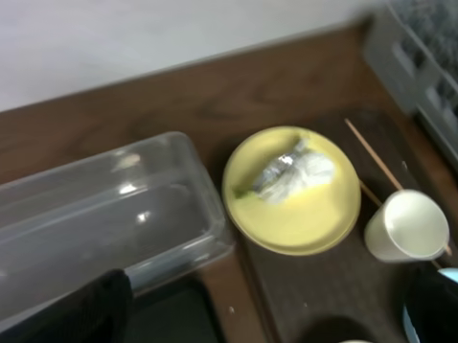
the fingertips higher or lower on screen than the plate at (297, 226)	lower
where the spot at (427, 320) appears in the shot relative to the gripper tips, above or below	below
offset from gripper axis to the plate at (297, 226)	1.7 inches right / 6.9 inches down
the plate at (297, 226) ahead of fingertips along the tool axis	10.7 inches
